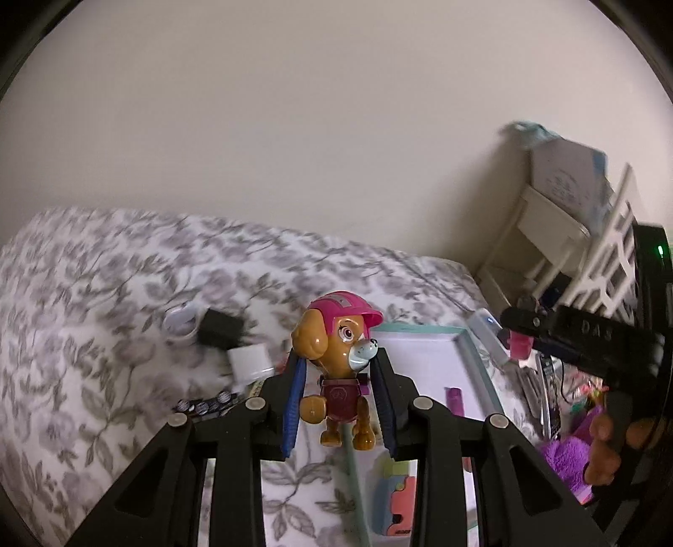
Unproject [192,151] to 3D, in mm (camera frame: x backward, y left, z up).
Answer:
(-413, 292, 282)

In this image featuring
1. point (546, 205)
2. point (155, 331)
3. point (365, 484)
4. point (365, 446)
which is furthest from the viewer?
point (546, 205)

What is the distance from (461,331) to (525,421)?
8.12 inches

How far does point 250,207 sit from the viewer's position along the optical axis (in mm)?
507

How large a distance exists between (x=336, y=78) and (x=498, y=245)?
1.912ft

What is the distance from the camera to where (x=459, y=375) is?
1.148 ft

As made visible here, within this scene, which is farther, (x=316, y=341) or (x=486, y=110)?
(x=486, y=110)

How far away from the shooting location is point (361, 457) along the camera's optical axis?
23.3 cm

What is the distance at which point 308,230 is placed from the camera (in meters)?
0.557

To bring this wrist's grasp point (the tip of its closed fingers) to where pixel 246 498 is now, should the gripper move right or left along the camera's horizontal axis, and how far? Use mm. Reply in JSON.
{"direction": "left", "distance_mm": 20}

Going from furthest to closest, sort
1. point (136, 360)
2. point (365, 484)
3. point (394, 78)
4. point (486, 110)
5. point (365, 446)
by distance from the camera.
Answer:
point (486, 110) → point (394, 78) → point (136, 360) → point (365, 484) → point (365, 446)

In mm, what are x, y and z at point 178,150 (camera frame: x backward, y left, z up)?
(-406, 324, 287)

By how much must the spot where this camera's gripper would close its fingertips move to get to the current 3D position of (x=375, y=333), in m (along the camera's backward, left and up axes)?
(-0.232, -0.057, -0.029)

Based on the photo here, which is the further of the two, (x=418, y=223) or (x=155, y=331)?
(x=418, y=223)

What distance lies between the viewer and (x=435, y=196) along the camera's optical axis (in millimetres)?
532

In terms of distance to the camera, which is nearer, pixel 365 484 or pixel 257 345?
pixel 365 484

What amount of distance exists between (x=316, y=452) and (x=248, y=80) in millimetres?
586

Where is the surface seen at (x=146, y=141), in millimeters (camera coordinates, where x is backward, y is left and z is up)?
(-375, 405, 317)

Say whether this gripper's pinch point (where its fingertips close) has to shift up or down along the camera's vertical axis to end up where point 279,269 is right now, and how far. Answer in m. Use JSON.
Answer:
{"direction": "up", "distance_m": 0.069}

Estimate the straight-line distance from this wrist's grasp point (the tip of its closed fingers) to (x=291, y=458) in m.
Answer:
0.169

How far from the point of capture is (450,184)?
512mm

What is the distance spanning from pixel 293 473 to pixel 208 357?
165mm

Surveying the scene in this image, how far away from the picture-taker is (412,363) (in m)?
0.348

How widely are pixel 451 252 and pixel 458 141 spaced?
0.296 meters

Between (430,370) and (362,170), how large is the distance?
39.4 centimetres

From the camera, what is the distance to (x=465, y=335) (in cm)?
38.8

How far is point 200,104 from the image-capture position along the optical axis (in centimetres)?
35.7
